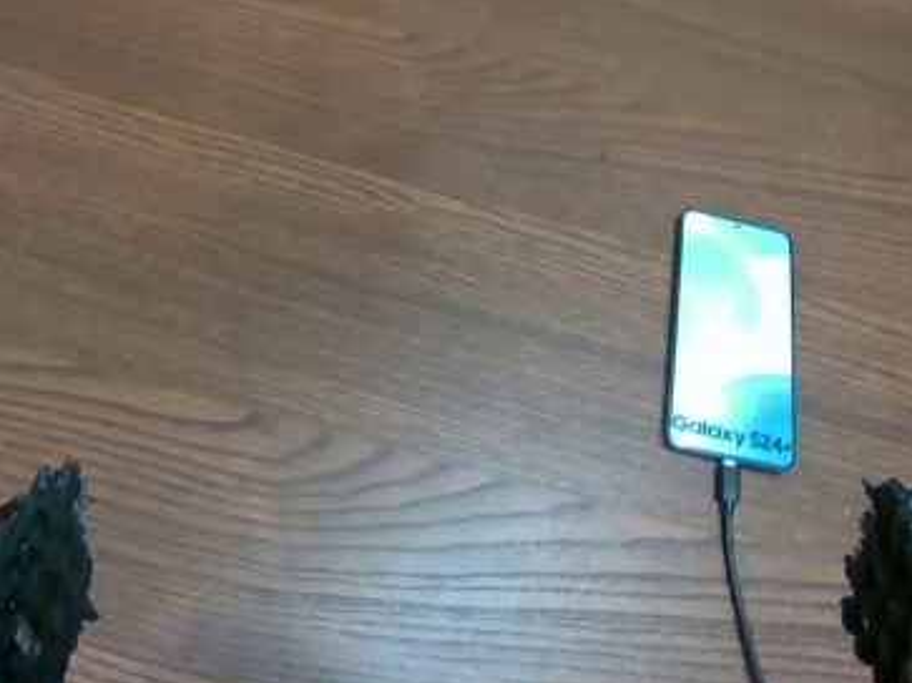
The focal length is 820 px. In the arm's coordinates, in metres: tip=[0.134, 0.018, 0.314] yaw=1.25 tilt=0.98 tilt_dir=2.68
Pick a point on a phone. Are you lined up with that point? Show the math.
Phone: at (734, 380)
Where the gripper would land, going straight down: (329, 654)
Error right in the picture: about 0.217 m
Error up in the picture: about 0.147 m
Picture right, in the arm's axes = (cos(yaw), sin(yaw)) = (cos(1.25), sin(1.25)) = (0.315, 0.949)
Picture up, in the arm's axes = (-sin(yaw), cos(yaw)) = (-0.949, 0.315)
Move = error right * picture right + error up * picture up = 0.217 * (0.315, 0.949) + 0.147 * (-0.949, 0.315) = (-0.071, 0.252) m
New position = tip + move = (0.134, 0.018) + (-0.071, 0.252) = (0.063, 0.270) m
Distance to move = sqrt((-0.071)^2 + 0.252^2) = 0.262 m
Lined up (within 0.02 m)? 0.262 >= 0.02, so no
